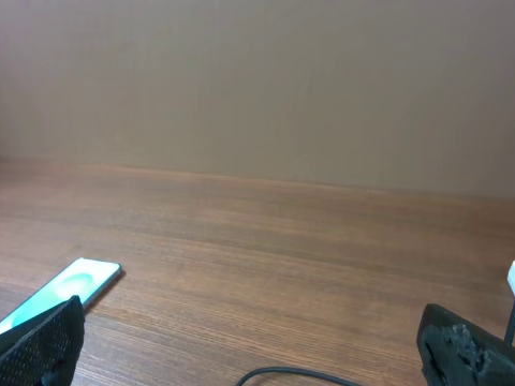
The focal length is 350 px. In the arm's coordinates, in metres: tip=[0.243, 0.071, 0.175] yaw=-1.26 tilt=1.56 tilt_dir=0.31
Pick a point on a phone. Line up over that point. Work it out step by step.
Phone: pixel (82, 280)
Going straight down, the gripper lands: below the image
Offset right in the image: about -0.205 m
Offset up in the image: about 0.245 m
Image right, in the arm's axes = (cos(yaw), sin(yaw)) = (cos(-1.26), sin(-1.26)) = (0.306, -0.952)
Image up, in the arm's axes = (-sin(yaw), cos(yaw)) = (0.952, 0.306)
Move = offset right * image right + offset up * image up = -0.205 * (0.306, -0.952) + 0.245 * (0.952, 0.306) = (0.171, 0.270) m
Target = tip + move = (0.243, 0.071) + (0.171, 0.270) = (0.414, 0.341) m
Distance to move = sqrt(0.171^2 + 0.270^2) = 0.320 m
Already lined up (within 0.02 m)? 0.320 >= 0.02, so no
